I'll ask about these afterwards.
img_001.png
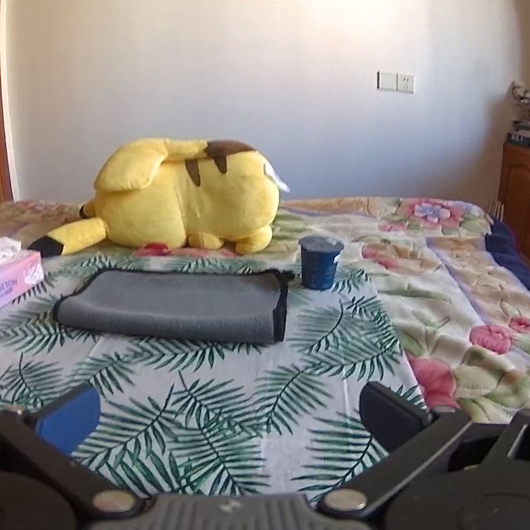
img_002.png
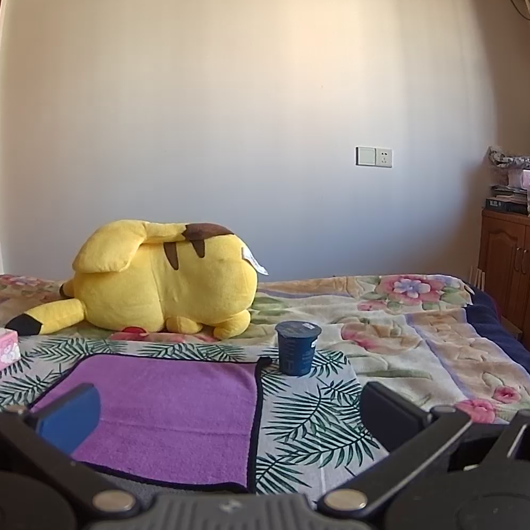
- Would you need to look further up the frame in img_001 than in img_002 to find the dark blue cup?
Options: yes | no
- yes
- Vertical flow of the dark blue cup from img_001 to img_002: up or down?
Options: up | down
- down
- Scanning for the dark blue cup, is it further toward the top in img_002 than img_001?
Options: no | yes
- no
